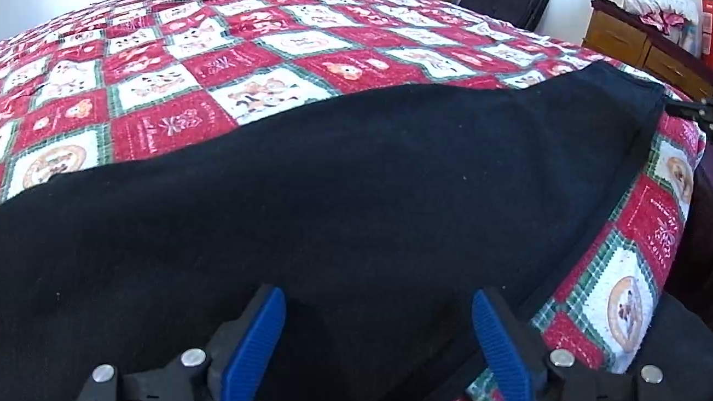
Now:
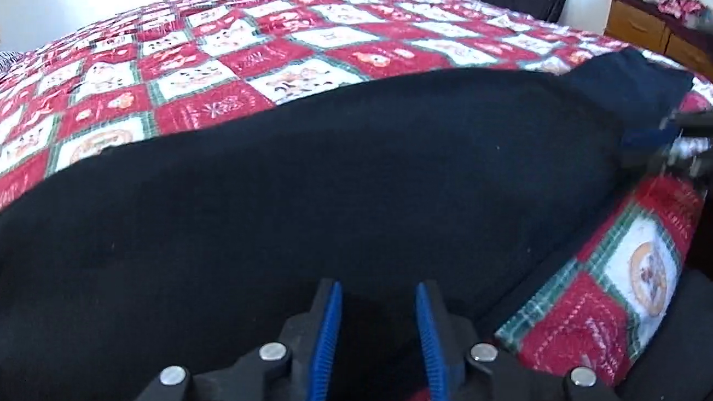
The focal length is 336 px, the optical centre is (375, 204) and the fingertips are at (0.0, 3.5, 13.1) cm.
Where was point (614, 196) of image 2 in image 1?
[594, 227]
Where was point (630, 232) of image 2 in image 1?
[609, 267]
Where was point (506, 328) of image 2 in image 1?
[479, 382]
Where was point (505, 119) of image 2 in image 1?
[480, 144]
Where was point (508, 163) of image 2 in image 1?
[477, 190]
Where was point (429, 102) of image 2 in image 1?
[399, 125]
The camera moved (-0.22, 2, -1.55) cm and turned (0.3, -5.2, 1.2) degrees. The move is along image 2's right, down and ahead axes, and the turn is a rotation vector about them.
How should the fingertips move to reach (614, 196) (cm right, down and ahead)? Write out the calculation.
Same point in image 1: (594, 227)
Lens distortion: too large to triangulate
Depth by eye ≈ 19.7 cm
Right of the camera ≈ 17.2 cm
Down from the camera ≈ -0.6 cm
From the fingertips = (right, down, depth) − fingertips = (17.2, -0.6, 19.7) − (0.0, 3.5, 13.1) = (17.2, -4.1, 6.6) cm
Between the fingers? no
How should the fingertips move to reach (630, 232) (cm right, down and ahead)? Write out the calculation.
Same point in image 1: (609, 267)
Lens distortion: too large to triangulate
Depth by eye ≈ 18.1 cm
Right of the camera ≈ 17.4 cm
Down from the camera ≈ 2.0 cm
From the fingertips = (right, down, depth) − fingertips = (17.4, 2.0, 18.1) − (0.0, 3.5, 13.1) = (17.4, -1.5, 5.0) cm
Between the fingers? no
